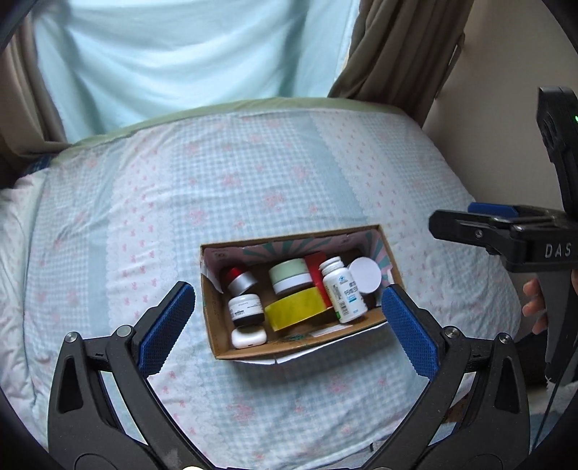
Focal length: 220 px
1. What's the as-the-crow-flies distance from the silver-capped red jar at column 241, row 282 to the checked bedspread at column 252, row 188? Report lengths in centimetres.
I get 23.2 centimetres.
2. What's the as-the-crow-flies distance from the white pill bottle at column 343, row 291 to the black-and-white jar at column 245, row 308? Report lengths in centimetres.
I get 15.6 centimetres.
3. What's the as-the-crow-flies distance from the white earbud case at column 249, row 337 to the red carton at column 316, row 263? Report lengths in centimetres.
I get 17.7 centimetres.
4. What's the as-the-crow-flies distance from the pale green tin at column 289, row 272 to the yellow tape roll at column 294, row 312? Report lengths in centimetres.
I get 7.2 centimetres.
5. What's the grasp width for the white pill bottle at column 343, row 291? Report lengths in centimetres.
Close to 4.9 centimetres.
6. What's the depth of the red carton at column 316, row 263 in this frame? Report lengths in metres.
0.398 metres or so.
